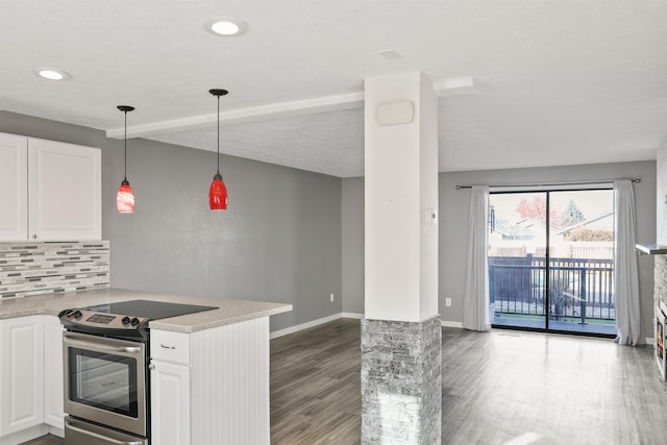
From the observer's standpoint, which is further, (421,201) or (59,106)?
(59,106)

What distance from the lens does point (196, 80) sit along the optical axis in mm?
3098

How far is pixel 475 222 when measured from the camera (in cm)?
742

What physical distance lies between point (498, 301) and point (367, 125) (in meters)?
5.55

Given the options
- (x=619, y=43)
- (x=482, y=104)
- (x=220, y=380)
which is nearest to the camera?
(x=619, y=43)

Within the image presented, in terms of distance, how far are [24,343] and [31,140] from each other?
1.45 meters

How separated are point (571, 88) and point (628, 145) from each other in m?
2.73

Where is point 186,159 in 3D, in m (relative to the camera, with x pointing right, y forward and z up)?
(-1.62, 5.49, 0.69)

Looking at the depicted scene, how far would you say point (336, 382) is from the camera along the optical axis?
484 centimetres

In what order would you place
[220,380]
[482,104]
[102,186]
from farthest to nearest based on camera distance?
[102,186]
[482,104]
[220,380]

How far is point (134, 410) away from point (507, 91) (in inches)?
120

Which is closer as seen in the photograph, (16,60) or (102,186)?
(16,60)

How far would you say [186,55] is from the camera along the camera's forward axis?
265cm

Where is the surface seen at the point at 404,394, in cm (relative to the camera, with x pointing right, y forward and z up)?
(42, 296, -102)

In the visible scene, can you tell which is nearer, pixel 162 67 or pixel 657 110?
pixel 162 67

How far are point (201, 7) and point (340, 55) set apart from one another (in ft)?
2.68

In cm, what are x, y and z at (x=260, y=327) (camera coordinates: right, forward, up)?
(-47, 318, -67)

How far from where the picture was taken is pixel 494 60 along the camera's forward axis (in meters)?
2.71

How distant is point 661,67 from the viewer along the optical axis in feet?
9.24

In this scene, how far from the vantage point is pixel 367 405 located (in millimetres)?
3088

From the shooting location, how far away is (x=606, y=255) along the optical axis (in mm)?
7121

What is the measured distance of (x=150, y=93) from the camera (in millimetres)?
3393

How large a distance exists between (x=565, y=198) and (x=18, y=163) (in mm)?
6751
